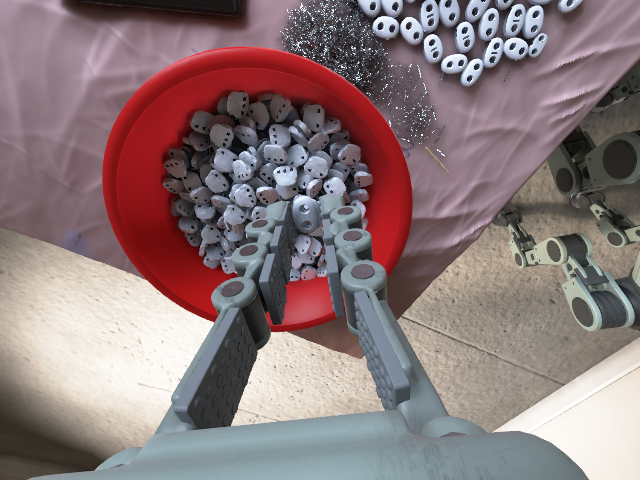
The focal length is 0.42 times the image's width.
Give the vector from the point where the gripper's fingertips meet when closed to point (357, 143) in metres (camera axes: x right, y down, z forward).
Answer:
(0.040, -0.080, 0.101)

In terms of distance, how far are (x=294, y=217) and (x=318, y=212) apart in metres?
0.014

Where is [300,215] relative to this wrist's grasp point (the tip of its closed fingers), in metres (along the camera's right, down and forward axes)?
(-0.004, -0.009, 0.010)

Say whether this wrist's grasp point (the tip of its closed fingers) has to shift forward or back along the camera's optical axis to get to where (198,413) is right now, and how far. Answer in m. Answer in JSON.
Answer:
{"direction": "back", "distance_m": 0.083}

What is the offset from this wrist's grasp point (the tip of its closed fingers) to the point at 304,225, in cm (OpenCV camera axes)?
(-0.2, -0.4, 1.5)

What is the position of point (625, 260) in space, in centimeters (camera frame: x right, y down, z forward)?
(131.2, 8.8, 123.1)

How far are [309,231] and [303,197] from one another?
0.066ft

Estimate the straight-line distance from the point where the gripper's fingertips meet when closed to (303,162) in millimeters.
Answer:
111

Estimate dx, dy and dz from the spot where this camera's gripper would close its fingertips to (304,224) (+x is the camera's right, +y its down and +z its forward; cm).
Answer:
(-0.2, -0.4, 1.5)

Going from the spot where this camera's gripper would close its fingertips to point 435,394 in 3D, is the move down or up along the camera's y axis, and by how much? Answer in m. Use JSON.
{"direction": "down", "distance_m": 0.039}

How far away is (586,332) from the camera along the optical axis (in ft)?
4.749

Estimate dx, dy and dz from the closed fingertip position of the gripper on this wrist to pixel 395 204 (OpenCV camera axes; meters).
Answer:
(0.070, -0.025, 0.092)

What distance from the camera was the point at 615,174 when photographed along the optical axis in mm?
527

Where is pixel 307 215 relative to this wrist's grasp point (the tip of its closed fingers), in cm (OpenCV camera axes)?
(0.0, -0.9, 1.0)

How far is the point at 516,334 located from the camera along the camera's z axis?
1.443m

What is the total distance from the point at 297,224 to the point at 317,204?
0.053 ft

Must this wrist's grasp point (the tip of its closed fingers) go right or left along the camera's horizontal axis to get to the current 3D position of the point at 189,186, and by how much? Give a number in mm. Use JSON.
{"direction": "left", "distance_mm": 113}

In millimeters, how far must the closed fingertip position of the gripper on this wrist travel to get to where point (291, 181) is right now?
106

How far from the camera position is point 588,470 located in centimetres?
144.2

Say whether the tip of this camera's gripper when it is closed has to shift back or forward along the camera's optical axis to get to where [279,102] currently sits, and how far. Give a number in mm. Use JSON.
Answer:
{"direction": "forward", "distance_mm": 74}
